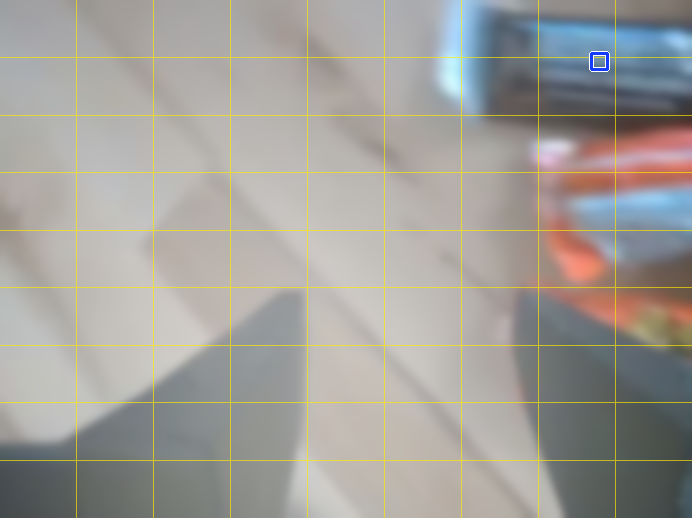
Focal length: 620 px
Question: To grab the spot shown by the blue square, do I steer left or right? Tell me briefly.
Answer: right

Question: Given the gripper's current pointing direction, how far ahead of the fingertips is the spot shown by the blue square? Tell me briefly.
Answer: I'd say 1.9 inches.

